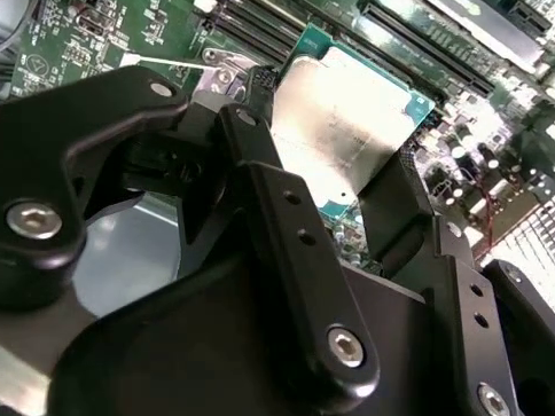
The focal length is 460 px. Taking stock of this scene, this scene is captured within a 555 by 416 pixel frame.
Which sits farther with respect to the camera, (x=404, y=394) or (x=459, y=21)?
(x=459, y=21)

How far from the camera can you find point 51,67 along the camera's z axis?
0.891 feet

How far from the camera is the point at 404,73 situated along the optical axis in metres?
0.26

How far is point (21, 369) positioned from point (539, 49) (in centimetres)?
20.8

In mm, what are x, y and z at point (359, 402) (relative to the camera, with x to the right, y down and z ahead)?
(12, 28, 65)

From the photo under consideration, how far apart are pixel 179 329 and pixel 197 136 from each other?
0.06 metres

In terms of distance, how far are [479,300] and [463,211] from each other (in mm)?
226

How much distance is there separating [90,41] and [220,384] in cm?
25.2

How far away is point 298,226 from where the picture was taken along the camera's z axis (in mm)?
86

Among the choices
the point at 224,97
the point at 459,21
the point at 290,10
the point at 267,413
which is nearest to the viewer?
the point at 267,413

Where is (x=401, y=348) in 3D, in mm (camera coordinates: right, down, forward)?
(23, 26, 83)

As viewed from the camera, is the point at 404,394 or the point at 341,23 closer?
the point at 404,394

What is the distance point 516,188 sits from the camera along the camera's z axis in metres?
0.29

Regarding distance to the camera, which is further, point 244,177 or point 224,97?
point 224,97

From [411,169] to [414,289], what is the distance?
0.168ft

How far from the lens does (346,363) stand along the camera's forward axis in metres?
0.07

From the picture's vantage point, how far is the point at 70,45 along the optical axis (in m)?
0.26

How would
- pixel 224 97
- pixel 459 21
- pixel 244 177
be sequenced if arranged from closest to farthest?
pixel 244 177 → pixel 224 97 → pixel 459 21

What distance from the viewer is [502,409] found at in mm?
73

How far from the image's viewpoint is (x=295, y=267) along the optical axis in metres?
0.08

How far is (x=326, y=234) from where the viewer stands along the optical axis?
0.09 m

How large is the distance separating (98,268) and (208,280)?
21.9 centimetres

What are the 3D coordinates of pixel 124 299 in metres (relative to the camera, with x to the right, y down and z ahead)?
(-0.089, 0.053, 0.267)
